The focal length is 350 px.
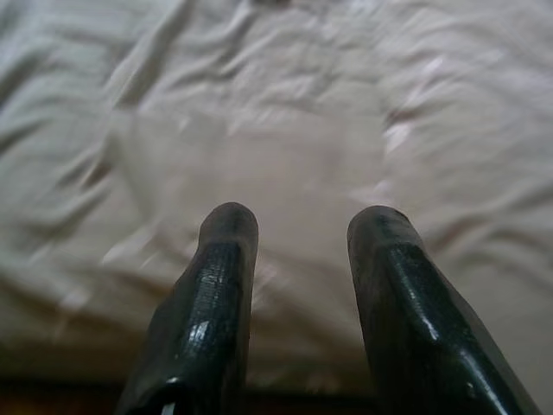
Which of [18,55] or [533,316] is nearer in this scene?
[533,316]

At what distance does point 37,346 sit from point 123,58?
350mm

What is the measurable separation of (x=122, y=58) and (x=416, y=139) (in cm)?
38.2

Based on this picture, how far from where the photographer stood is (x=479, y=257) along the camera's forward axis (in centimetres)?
23.5

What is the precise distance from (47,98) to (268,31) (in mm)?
306

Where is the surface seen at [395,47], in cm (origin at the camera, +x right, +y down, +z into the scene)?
(13.0, -18.2, 38.3)

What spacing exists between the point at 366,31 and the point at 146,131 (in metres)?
0.344

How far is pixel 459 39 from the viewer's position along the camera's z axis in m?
0.343

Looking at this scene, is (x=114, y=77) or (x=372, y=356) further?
(x=114, y=77)

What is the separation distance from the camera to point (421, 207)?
0.831 feet

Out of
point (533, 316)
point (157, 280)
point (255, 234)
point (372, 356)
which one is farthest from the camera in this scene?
point (157, 280)

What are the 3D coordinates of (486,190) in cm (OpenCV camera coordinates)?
(15.6, -1.5, 25.8)

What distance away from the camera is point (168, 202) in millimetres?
349

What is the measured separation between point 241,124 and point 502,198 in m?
0.281

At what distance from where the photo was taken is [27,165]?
359 millimetres

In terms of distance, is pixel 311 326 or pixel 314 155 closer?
pixel 311 326

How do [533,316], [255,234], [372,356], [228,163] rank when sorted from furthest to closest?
[228,163], [533,316], [255,234], [372,356]

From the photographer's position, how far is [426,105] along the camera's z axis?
0.304 metres

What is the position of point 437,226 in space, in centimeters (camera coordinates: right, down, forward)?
(11.3, 1.1, 24.5)

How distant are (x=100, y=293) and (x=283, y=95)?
0.307 m

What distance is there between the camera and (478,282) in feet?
0.750

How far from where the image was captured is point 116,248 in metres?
0.325

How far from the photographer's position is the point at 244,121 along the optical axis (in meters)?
0.417
